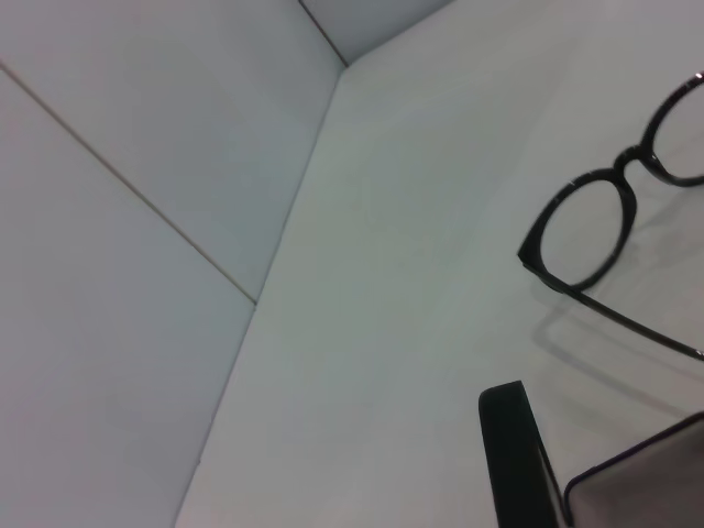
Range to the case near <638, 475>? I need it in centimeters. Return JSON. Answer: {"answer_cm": 25.9}
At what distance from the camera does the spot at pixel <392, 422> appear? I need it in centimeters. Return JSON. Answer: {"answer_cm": 36.8}
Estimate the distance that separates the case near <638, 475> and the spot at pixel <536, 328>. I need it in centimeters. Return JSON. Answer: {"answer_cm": 10.4}
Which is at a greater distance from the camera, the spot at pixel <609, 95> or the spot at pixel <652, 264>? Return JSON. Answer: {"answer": "spot at pixel <609, 95>"}
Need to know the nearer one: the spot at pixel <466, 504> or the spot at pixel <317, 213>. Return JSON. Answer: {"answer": "spot at pixel <466, 504>"}
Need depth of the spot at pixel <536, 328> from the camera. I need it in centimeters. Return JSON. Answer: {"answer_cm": 35.1}
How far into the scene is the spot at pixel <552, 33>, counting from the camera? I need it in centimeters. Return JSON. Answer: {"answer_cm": 55.9}
